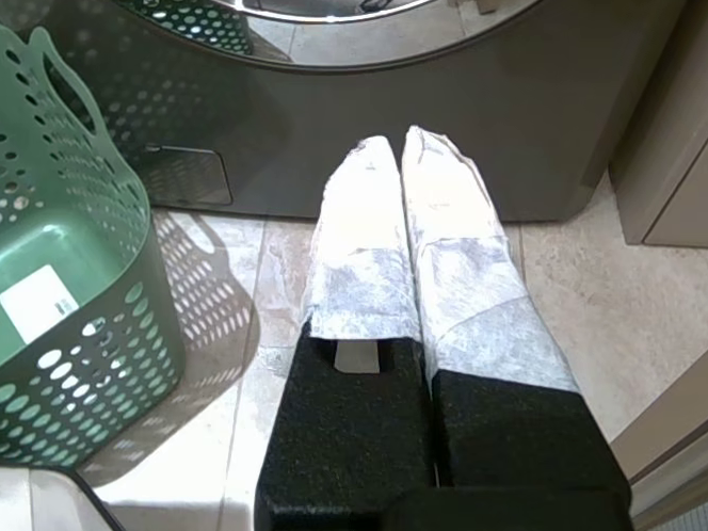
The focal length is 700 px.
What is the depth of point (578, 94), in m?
0.691
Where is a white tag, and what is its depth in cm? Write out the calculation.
Location: (37, 302)
Endpoints: (11, 320), (63, 284)
Apparent size = √((63 − 11)² + (320 − 284)²) = 63 px
Physical size ≈ 7.2 cm
Depth = focal length × physical size / apparent size = 700 × 7.2 / 63 = 80.0 cm
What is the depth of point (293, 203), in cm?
86.8
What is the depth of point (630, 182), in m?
0.857
